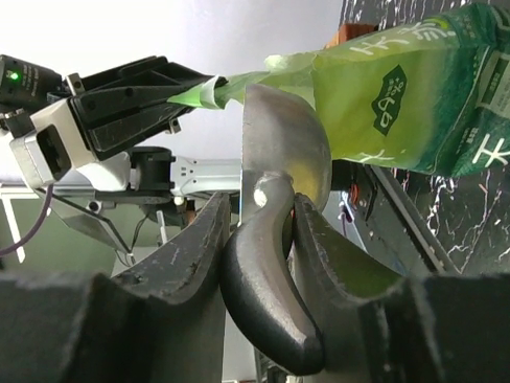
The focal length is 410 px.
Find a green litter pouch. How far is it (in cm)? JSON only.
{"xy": [478, 87], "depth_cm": 28.1}
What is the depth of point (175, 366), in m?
0.062
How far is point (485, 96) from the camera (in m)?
0.287
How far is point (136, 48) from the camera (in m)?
0.905
